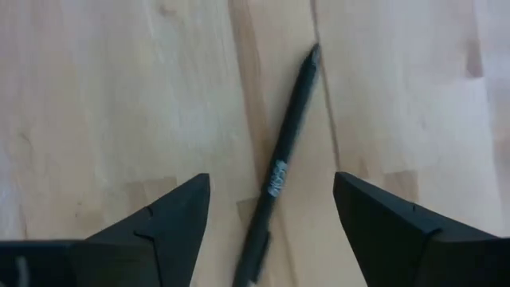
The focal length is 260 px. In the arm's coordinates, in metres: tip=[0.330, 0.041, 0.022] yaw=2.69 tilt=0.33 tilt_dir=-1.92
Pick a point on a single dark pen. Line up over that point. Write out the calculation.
Single dark pen: at (284, 167)
Going straight down, the gripper lands at: (276, 177)
Error right in the image: about 0.004 m
Error up in the image: about 0.005 m
Image right, in the arm's axes = (cos(yaw), sin(yaw)) = (cos(2.69), sin(2.69)) = (-0.900, 0.436)
Image up, in the arm's axes = (-sin(yaw), cos(yaw)) = (-0.436, -0.900)
Move = error right * image right + error up * image up = 0.004 * (-0.900, 0.436) + 0.005 * (-0.436, -0.900) = (-0.006, -0.003) m
Goal = tip + move = (0.330, 0.041) + (-0.006, -0.003) = (0.324, 0.038) m
Length of the move = sqrt((-0.006)^2 + (-0.003)^2) = 0.007 m
Already lined up (within 0.02 m)? 0.007 < 0.02, so yes
